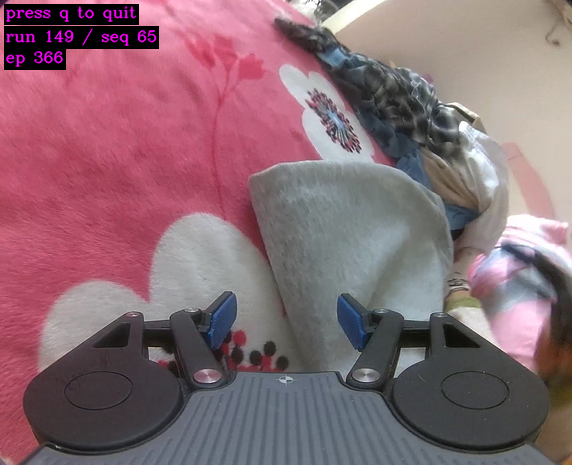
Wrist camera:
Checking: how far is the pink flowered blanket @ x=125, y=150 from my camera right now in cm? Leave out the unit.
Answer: 14.0
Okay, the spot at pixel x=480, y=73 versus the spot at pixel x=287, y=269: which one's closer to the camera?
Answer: spot at pixel x=287, y=269
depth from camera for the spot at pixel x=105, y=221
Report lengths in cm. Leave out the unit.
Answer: 12.0
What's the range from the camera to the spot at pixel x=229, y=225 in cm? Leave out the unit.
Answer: 18.2
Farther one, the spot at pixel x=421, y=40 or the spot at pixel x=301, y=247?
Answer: spot at pixel x=421, y=40
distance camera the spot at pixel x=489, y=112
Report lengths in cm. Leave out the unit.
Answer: 118.3
